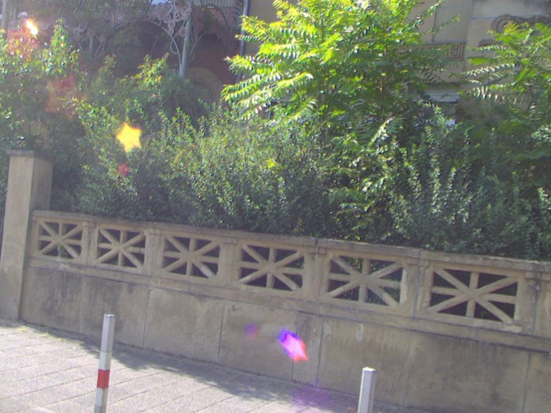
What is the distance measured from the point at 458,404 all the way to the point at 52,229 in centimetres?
487

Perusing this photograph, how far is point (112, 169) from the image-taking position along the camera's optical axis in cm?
683

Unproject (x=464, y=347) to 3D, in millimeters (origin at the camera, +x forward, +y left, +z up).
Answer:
(5570, -1586, -1158)

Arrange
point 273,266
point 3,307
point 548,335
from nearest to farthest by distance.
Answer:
point 548,335
point 273,266
point 3,307

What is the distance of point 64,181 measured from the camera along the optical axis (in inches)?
324

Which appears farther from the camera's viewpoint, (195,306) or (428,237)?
(195,306)

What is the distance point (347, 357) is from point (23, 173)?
4.48 meters

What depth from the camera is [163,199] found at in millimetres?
6954

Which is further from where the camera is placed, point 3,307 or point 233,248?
point 3,307

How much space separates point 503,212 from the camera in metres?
5.92

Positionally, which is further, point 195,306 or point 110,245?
point 110,245

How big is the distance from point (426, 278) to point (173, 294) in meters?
2.57

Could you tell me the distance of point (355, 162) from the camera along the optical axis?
6182 mm

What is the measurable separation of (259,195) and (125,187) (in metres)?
1.49

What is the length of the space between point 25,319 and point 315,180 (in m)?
3.88

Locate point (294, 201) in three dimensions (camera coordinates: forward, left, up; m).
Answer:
(6.47, -0.18, 0.04)

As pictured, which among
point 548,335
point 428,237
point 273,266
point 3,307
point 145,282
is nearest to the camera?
point 548,335

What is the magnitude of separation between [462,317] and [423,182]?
128 cm

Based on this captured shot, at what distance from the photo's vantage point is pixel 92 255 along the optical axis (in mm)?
7154

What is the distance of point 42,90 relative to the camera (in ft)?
25.3

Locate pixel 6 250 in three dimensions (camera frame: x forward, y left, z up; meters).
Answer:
(7.52, 3.38, -0.51)

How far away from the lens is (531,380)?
537 cm

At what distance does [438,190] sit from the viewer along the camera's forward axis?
5.96 m
